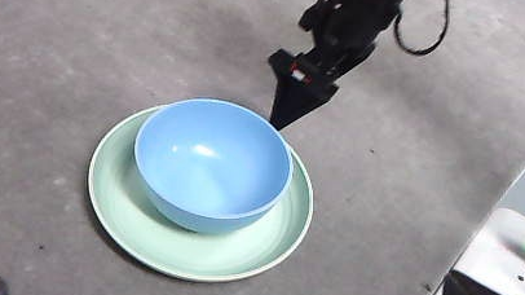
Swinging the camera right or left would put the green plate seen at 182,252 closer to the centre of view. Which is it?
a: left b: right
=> a
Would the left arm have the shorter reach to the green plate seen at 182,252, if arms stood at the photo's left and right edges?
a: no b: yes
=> b
